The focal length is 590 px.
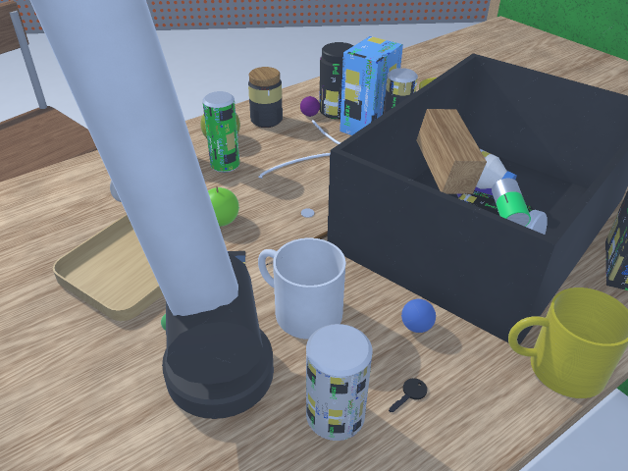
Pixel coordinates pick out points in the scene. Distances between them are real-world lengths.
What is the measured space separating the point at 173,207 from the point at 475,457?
41.2cm

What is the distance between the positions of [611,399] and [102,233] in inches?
61.92

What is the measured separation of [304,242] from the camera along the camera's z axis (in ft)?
2.484

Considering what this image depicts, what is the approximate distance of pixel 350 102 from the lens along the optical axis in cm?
109.4

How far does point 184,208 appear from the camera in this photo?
0.502m

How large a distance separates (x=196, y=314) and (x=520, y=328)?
0.366 metres

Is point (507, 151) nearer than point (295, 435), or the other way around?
point (295, 435)

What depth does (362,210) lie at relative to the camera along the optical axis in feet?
2.608

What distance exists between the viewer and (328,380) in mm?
570

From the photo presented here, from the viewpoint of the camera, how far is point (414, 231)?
0.753 meters

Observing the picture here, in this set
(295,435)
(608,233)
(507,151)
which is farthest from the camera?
(507,151)

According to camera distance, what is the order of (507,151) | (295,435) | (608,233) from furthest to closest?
(507,151) > (608,233) > (295,435)

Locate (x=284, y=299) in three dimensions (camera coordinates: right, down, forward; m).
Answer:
(-0.037, 0.079, 0.719)

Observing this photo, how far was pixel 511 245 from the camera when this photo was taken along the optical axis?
0.670m

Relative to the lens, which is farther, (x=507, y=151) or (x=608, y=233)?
(x=507, y=151)

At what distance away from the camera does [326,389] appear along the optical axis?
22.86 inches

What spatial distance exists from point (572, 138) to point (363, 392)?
0.613m

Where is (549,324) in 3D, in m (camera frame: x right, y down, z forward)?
(0.263, 0.099, 0.668)

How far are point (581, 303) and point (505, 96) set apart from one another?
437mm

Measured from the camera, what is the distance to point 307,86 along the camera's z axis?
1295 mm

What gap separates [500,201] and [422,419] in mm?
285

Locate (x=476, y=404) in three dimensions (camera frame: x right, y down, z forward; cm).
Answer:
(18.5, 19.3, 67.9)
